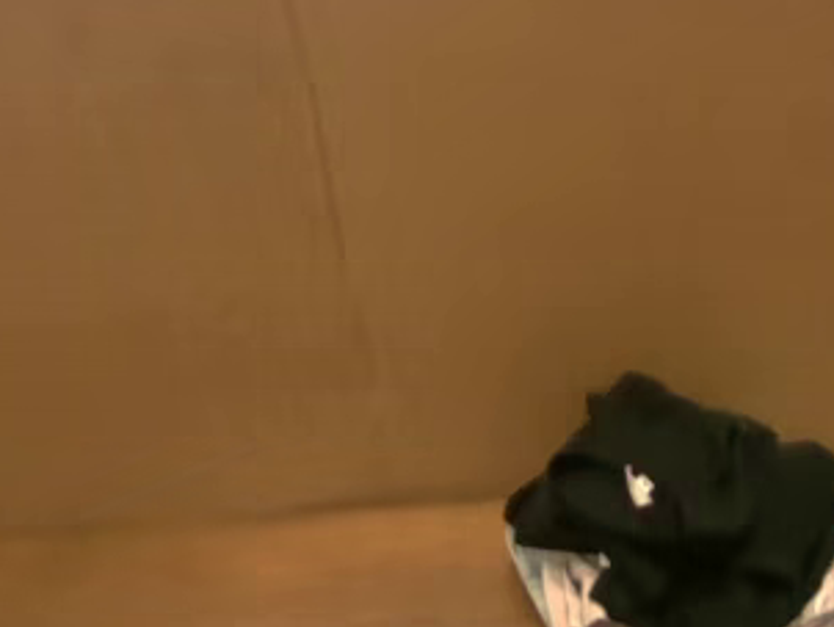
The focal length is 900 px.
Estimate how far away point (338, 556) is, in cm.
84.1
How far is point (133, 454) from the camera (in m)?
0.846
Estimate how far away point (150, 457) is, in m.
0.846
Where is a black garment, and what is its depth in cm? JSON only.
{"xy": [719, 553], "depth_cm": 61.3}
